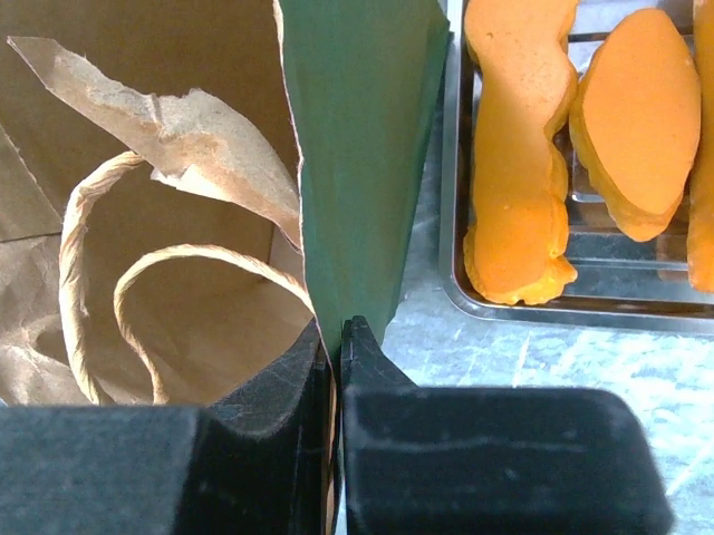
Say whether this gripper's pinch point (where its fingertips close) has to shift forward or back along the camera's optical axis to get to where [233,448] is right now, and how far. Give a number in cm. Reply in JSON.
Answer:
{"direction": "back", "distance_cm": 10.7}

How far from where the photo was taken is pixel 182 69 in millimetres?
233

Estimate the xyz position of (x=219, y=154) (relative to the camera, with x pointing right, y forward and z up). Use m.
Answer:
(-0.031, 0.108, 0.025)

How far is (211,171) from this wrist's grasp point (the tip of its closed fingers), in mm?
63

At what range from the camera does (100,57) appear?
205mm

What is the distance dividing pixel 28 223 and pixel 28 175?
0.021 meters

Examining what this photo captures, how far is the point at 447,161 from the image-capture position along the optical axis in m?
0.345

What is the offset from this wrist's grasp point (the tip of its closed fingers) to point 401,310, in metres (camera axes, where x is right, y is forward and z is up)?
(0.038, 0.221, -0.015)

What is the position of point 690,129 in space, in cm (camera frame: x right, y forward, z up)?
(18.4, 26.3, 7.6)

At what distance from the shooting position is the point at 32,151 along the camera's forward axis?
0.181 metres

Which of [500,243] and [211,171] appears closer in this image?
[211,171]

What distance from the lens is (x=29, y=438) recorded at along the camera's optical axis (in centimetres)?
3.3

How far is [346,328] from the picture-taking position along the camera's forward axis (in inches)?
5.07

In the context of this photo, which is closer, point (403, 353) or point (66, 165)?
point (66, 165)

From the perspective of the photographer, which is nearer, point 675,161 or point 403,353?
point 675,161

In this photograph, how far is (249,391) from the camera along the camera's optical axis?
86 mm

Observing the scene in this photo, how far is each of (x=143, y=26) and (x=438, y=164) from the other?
21.1 centimetres

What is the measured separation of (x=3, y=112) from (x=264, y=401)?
16.7 cm

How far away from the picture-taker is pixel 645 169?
265 millimetres

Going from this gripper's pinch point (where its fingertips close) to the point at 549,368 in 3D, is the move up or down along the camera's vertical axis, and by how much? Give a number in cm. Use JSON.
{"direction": "down", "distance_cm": 5.4}

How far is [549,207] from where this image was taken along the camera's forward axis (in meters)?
0.303

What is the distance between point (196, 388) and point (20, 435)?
16.7 cm

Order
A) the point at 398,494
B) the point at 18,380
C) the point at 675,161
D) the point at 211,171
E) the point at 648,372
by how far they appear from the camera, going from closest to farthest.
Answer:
the point at 398,494, the point at 211,171, the point at 18,380, the point at 675,161, the point at 648,372

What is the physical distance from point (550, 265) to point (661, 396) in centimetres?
12.4

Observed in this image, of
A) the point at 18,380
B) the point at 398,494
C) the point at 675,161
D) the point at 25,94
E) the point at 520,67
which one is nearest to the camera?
the point at 398,494

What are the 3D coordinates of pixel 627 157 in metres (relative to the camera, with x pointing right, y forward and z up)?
(0.152, 0.268, 0.062)
